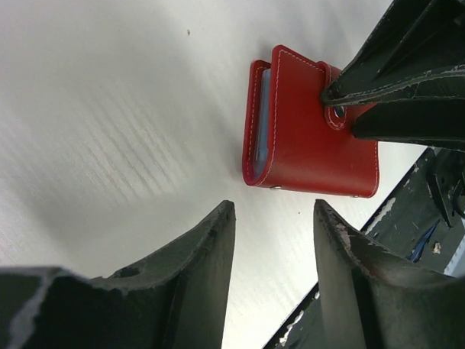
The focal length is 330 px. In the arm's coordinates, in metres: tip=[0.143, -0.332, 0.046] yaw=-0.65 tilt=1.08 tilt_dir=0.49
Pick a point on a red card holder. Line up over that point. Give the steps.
Red card holder: pixel (323, 162)
Spot straight below the gripper: (230, 203)
Offset right in the picture ≈ 0.052 m
Offset up in the picture ≈ 0.023 m
Picture right, in the arm's axes = (cos(yaw), sin(yaw)) = (cos(-0.65), sin(-0.65)) = (0.796, -0.605)
Picture up, in the arm's axes = (-sin(yaw), cos(yaw)) = (0.605, 0.796)
Move = offset right × picture right + offset up × picture up = 0.052 × (0.796, -0.605) + 0.023 × (0.605, 0.796) = (0.055, -0.013) m
Target = tip + move = (0.143, -0.332) + (0.055, -0.013) = (0.198, -0.345) m
Distance to move = √(0.055² + (-0.013)²) = 0.057 m
Lined up already (within 0.02 m)? 0.057 ≥ 0.02, so no
